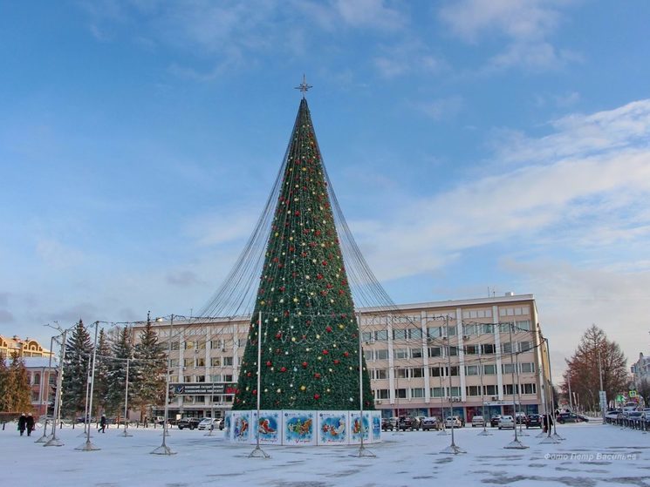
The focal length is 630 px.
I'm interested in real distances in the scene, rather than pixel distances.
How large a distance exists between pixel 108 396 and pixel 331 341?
51.5 m

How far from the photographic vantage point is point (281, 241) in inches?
1243

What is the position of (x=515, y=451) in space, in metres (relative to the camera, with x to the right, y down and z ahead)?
(8.13, 8.91, 26.77)

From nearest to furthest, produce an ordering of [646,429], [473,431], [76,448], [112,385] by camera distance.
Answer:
1. [76,448]
2. [646,429]
3. [473,431]
4. [112,385]

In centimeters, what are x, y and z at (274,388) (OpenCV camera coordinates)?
(-239, 682, 2951)

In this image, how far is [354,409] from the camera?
3009cm

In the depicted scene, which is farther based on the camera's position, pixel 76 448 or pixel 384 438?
pixel 384 438

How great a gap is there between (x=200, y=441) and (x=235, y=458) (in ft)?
47.4

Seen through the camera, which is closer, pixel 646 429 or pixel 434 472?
pixel 434 472

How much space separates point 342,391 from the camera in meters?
29.8

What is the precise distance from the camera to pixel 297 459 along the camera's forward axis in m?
23.0

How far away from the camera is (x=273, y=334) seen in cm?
3019

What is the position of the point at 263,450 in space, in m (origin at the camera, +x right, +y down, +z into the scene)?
(-2.51, 8.53, 25.73)

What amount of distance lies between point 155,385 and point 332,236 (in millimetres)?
52131

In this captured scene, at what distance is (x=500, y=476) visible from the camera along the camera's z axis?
681 inches

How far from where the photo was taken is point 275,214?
32654 millimetres

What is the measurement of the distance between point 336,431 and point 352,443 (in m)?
1.11

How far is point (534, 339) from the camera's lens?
75.3 metres

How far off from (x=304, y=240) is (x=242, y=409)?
885cm

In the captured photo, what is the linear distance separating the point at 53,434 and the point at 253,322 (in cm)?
1160

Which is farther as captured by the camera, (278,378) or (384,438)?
(384,438)

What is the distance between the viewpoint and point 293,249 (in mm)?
31296

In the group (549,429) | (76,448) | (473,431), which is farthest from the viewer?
(473,431)
